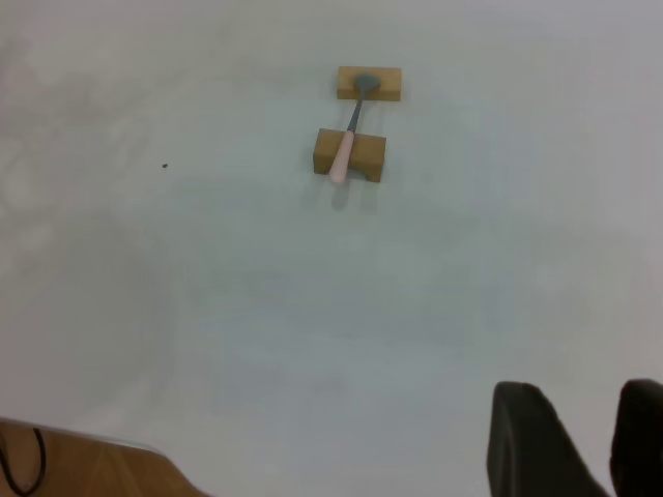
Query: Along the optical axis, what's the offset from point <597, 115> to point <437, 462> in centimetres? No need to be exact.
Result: -15 centimeters
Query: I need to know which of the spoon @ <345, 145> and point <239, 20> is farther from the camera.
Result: point <239, 20>
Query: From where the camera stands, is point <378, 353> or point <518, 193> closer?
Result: point <378, 353>
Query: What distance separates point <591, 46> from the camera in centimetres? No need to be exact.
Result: 64 centimeters
